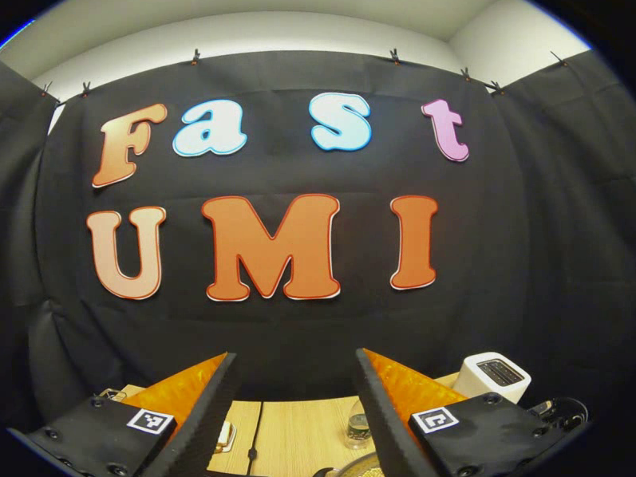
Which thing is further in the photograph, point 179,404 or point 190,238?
point 190,238

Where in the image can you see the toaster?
(492, 377)

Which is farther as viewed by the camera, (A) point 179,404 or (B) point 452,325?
(B) point 452,325

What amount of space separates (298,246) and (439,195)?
46.7 cm

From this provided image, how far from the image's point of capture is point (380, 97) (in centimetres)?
70.5

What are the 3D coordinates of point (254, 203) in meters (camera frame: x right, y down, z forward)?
(-0.164, -0.106, 0.648)

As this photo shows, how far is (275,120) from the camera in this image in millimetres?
662

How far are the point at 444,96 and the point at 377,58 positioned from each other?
301 millimetres

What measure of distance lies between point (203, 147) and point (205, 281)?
434 mm

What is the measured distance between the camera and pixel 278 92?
0.67 metres

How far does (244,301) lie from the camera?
0.65 meters

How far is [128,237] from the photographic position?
60.1 centimetres

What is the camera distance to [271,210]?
653mm

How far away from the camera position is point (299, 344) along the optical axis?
2.222 ft

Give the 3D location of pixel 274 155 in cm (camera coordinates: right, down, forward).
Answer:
(-11.4, -25.8, 65.9)

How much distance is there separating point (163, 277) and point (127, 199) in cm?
29.4

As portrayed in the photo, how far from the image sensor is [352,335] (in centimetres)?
69.6

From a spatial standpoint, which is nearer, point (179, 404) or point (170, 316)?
point (179, 404)
